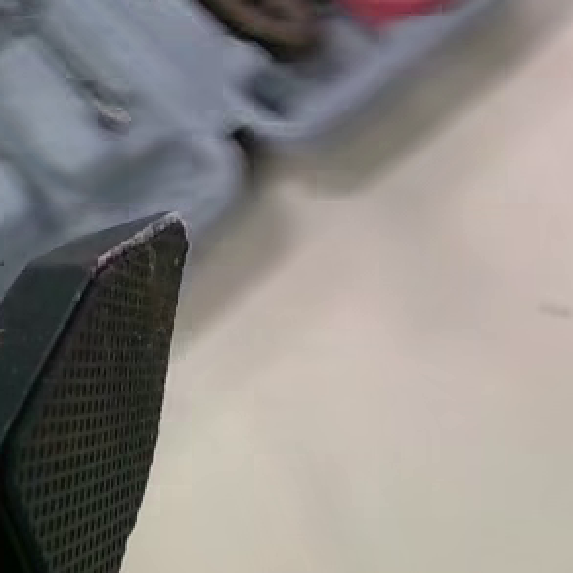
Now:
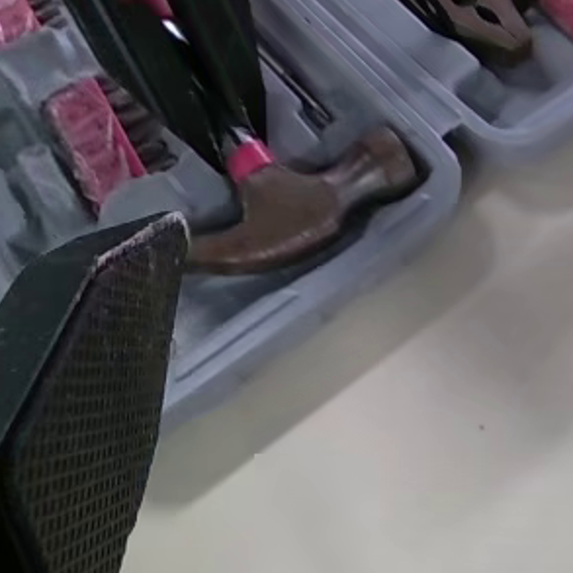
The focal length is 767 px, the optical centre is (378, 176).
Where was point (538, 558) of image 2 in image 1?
[308, 518]
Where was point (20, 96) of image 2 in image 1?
out of view
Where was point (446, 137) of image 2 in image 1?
[233, 134]
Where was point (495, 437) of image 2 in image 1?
[275, 411]
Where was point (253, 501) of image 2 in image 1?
hidden
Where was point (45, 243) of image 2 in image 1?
out of view
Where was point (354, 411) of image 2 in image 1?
hidden
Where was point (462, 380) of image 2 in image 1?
[247, 361]
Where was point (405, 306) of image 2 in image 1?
[197, 296]
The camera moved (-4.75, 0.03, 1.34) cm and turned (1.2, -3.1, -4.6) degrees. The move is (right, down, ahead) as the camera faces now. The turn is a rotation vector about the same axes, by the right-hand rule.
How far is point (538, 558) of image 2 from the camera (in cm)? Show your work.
In image 1: (308, 518)
Lens distortion: small
With the camera's turn undone = (308, 518) rotated by (-1.2, 3.1, 4.6) degrees = (321, 531)
Disparity in x = 321 − 538 = -217 px
Pixels from centre = 321 − 378 = -57 px
Depth = (focal length × move right − pixels from centre × move ahead) / disparity = (767 × (-4.75) − (-57) × 1.34) / (-217) = (-3643.25 − (-76.38)) / (-217) = -3566.87 / (-217) = 16.4 cm
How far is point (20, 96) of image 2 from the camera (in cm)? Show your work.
In image 1: out of view, so can't triangulate
Estimated depth ≈ 23.3 cm
